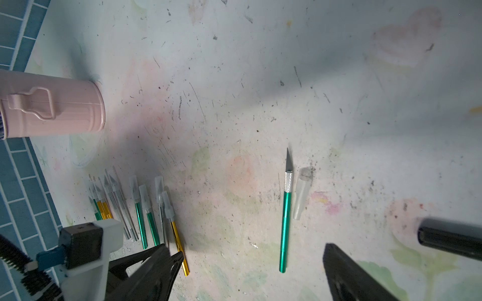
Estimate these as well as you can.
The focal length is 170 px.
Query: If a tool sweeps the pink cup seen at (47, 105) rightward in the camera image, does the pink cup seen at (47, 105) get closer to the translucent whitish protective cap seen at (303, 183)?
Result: yes
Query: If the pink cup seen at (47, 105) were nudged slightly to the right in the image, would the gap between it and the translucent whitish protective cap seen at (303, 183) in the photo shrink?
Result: yes
